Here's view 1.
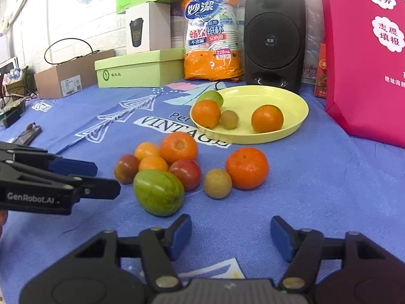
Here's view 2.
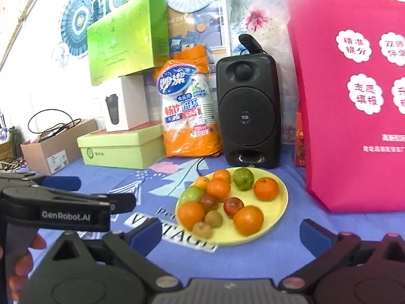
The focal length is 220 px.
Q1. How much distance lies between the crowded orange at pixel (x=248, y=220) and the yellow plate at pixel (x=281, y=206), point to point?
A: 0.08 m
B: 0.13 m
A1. A

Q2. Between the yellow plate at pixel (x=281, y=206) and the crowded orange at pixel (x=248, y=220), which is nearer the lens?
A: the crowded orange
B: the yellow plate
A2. A

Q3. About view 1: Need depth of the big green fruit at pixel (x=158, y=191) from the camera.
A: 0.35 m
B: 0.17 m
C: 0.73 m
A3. B

